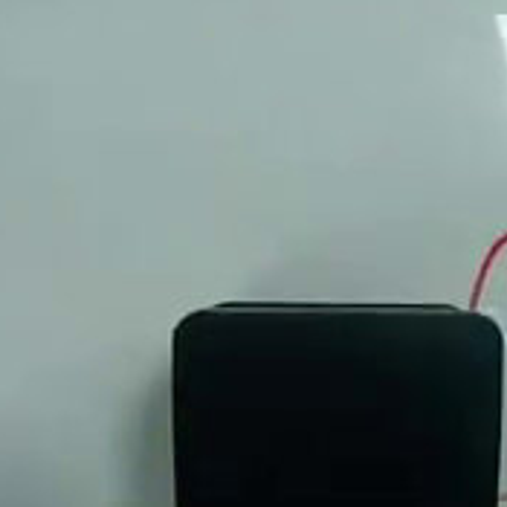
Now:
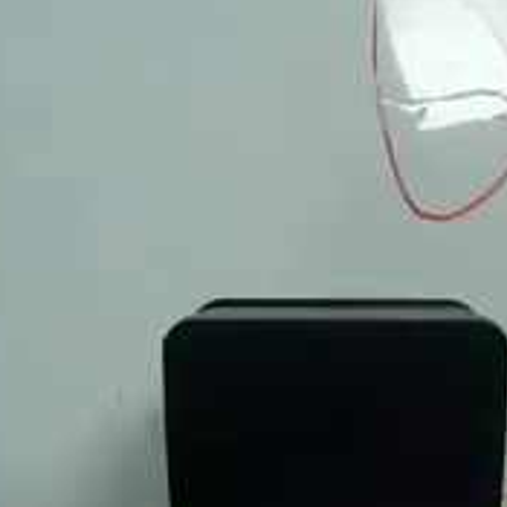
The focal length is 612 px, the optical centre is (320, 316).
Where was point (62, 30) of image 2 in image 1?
out of view
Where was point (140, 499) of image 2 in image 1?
hidden
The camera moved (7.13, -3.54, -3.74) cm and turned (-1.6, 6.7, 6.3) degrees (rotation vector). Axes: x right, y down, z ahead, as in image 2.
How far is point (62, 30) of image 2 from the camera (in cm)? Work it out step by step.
Same point in image 1: out of view, so can't triangulate
Depth by eye ≈ 15.4 cm
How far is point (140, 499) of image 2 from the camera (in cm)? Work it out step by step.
Same point in image 1: hidden, so can't triangulate
Depth by eye ≈ 15.9 cm
